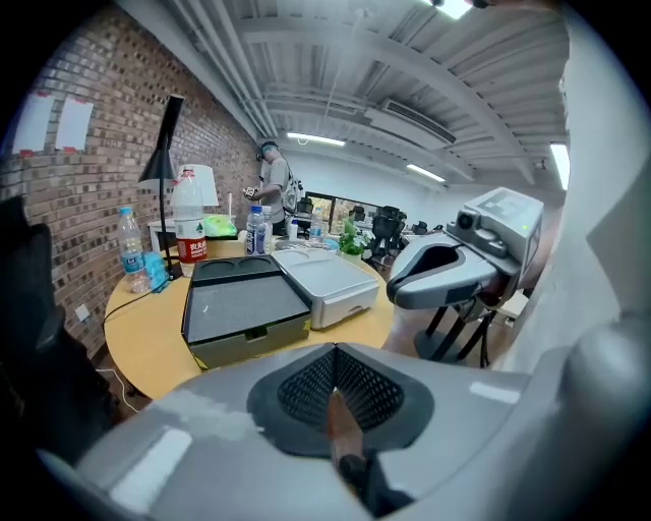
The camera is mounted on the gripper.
Along the camera's viewing axis, pixel x=356, y=165 is 335.8 cm out.
Measured from the camera, pixel x=461, y=349 is 110.0 cm away.
Comparing pixel x=232, y=258 and pixel x=313, y=295, the more distant object is pixel x=232, y=258.
distance from pixel x=277, y=326 to pixel x=313, y=295 is roughly 8.3 cm
Comparing pixel x=338, y=294 with pixel x=229, y=186, the nearer to the camera is pixel x=338, y=294.
The estimated depth of pixel x=277, y=326 from the camera is 21.4 cm.
